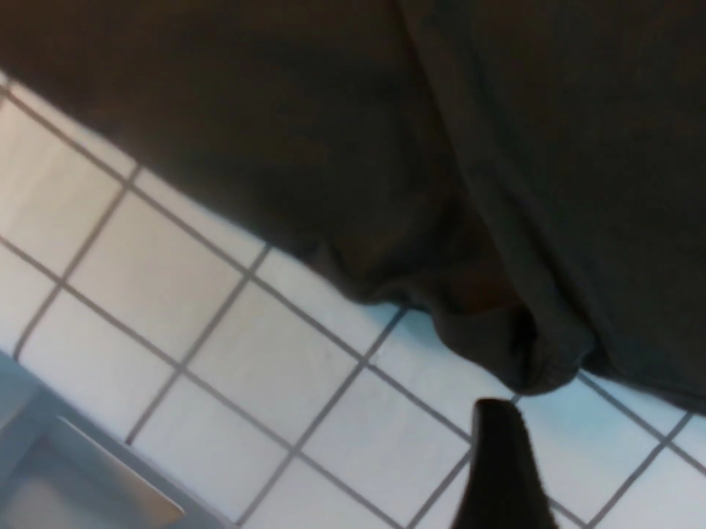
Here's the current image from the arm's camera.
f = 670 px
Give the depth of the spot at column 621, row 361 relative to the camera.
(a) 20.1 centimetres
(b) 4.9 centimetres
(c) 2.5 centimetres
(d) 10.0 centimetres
a

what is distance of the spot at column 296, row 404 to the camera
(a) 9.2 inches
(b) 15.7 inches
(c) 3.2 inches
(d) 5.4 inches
a

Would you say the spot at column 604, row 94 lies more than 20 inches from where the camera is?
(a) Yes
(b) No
b

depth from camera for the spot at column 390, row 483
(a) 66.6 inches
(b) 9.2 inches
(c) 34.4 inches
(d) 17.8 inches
b

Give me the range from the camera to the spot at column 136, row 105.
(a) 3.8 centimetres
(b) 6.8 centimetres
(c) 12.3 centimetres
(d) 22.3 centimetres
d

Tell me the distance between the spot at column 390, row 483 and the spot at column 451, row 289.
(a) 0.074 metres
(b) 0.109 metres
a

